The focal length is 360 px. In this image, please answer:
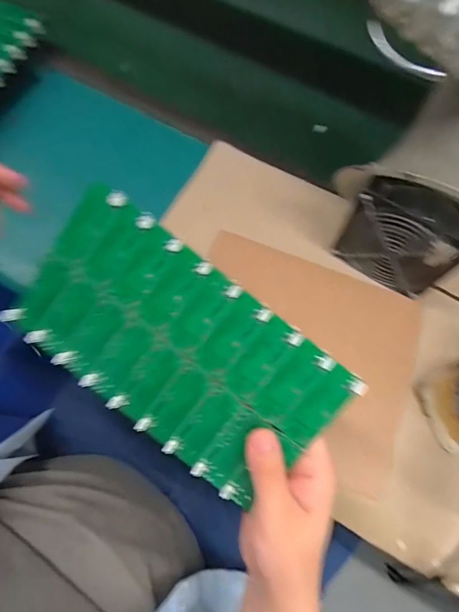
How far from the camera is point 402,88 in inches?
25.43

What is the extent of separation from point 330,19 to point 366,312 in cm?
82.8

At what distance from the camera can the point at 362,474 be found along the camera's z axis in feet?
1.199

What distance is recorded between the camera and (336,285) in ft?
1.461

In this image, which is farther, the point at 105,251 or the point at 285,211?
the point at 285,211

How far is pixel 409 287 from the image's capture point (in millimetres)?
417

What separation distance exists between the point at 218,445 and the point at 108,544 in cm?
15.4

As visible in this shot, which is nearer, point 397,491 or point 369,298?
point 397,491

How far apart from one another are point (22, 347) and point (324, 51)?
34.20 inches

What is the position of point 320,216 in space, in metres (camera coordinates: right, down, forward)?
(0.126, -0.123, 0.503)

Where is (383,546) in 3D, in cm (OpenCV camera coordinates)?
(14.9, 23.2, 34.5)

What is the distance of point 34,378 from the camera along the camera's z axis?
89.2 centimetres

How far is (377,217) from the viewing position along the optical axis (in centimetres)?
35.6

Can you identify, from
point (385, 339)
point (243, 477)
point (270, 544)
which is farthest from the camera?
point (385, 339)

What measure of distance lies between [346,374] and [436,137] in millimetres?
265

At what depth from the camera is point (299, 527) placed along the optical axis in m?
0.249

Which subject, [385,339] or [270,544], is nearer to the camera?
[270,544]

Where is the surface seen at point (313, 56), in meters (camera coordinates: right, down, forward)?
(0.150, -0.444, 0.649)

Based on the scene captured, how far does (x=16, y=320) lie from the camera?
30.5 centimetres

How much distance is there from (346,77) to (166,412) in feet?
2.257

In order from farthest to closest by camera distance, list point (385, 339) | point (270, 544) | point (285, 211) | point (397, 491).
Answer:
point (285, 211) → point (385, 339) → point (397, 491) → point (270, 544)

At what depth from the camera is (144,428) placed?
0.944 feet

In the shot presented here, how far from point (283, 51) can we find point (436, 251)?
476 mm
